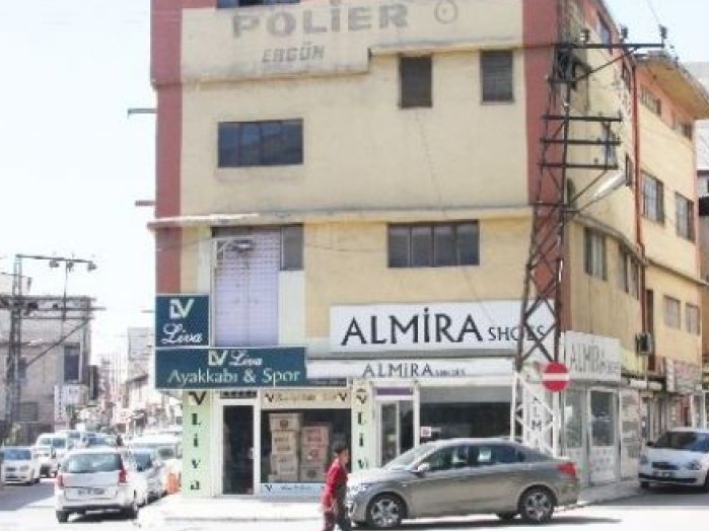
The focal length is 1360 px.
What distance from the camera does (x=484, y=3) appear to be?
32.4m

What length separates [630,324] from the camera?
3997cm

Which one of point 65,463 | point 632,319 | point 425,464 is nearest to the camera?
point 425,464

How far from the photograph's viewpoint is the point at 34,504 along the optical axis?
37.1 metres

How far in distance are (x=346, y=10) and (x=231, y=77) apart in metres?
3.25

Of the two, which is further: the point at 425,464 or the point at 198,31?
the point at 198,31

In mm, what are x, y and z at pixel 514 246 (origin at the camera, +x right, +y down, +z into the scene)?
(3826, -448, 32452)

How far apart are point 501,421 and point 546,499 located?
26.2 feet

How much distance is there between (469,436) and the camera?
32091 millimetres

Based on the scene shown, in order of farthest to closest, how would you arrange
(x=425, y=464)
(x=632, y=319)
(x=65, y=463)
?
(x=632, y=319) > (x=65, y=463) > (x=425, y=464)

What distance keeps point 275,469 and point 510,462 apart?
33.6 ft

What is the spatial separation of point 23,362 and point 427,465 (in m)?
59.4

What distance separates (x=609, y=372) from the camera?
36.2 metres

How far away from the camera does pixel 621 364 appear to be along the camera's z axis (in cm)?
3785

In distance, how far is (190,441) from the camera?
33.2m

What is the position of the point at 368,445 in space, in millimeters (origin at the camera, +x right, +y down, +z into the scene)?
(338, 4254, 32263)

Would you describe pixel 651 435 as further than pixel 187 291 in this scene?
Yes

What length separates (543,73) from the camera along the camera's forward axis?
32271 millimetres

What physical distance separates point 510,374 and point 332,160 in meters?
6.76

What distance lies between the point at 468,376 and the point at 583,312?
4656 mm

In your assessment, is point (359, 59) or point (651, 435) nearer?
point (359, 59)

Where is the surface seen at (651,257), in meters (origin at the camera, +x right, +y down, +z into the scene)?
(9.31, -0.24, 42.39)

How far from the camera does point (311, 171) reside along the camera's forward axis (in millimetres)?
33181
